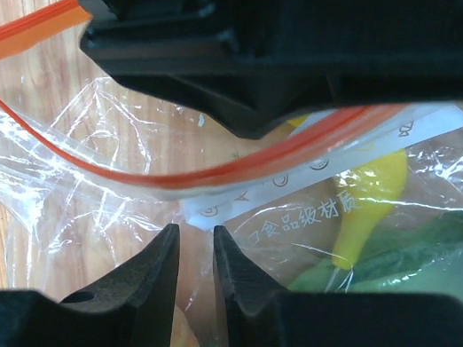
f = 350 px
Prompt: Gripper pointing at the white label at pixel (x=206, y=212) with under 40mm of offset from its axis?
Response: Yep.

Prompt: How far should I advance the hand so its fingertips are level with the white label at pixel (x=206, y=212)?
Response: Around 2.8cm to go.

